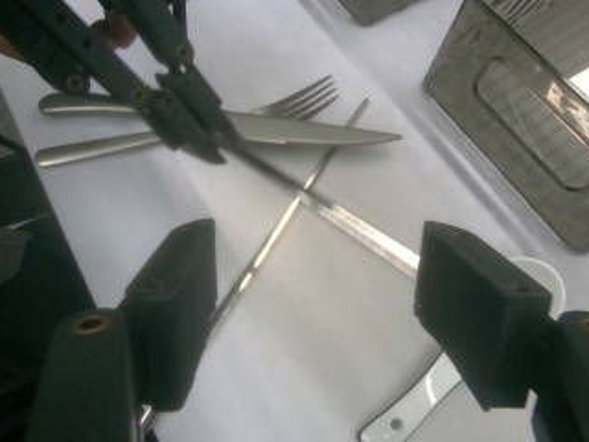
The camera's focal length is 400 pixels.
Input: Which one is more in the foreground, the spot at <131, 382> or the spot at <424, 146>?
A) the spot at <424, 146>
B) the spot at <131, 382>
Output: B
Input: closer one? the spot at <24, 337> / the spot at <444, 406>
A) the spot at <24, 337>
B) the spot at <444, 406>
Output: B
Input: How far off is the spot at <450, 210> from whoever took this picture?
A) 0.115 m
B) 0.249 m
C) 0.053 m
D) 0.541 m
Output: B
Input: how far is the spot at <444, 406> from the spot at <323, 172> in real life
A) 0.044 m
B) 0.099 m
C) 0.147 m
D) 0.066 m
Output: C
